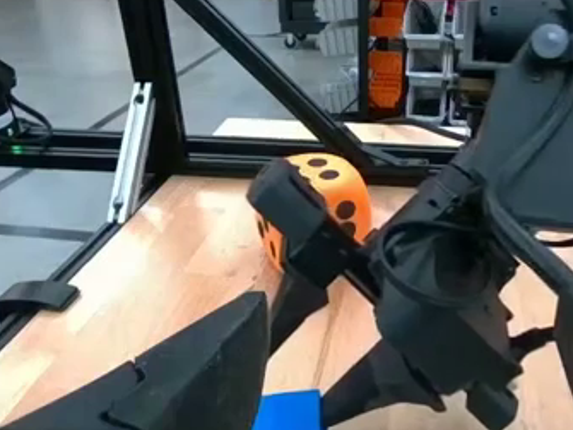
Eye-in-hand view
[request] How do the surface at (93, 324) and the surface at (394, 103) compare, which is closer to the camera?
[reply] the surface at (93, 324)
[request] Depth reading at the surface at (177, 370) (cm)?
[reply] roughly 7.3 centimeters
[request] What distance separates the surface at (180, 370) from the camera (cm)?
[reply] roughly 7.3 centimeters
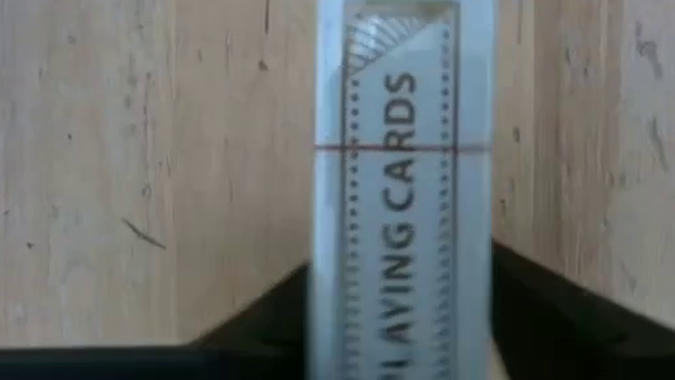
[request] How do the surface at (275, 237) and the surface at (337, 288) compare, which is closer to the camera?
[reply] the surface at (337, 288)
[request] Depth reading at the surface at (530, 84) (cm)?
[reply] roughly 9.6 centimeters
[request] What distance separates the surface at (25, 326) from the camera (cm)?
[reply] roughly 11.7 centimeters
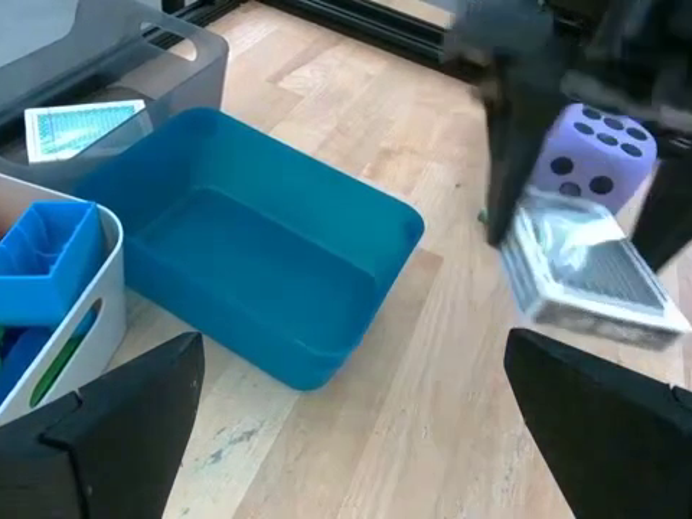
[request] Depth reading at the surface at (322, 336) (cm)?
[reply] roughly 30.6 centimeters
[request] What distance separates the surface at (280, 265) from the camera (cm)?
[reply] roughly 33.4 centimeters
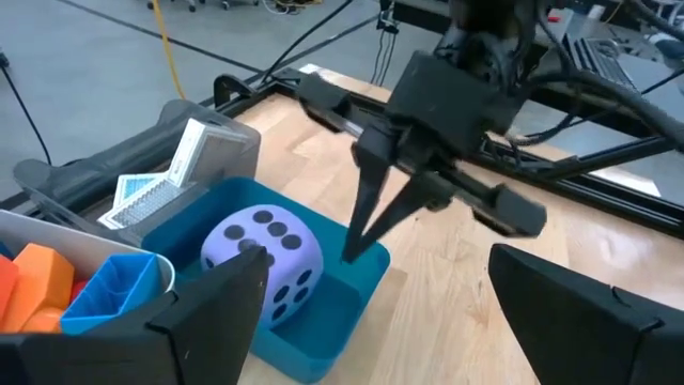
[request] Depth reading at the surface at (269, 168) (cm)?
[reply] roughly 48.7 centimeters
[request] What distance separates the surface at (149, 78) from the camera (cm)?
[reply] roughly 237.5 centimeters
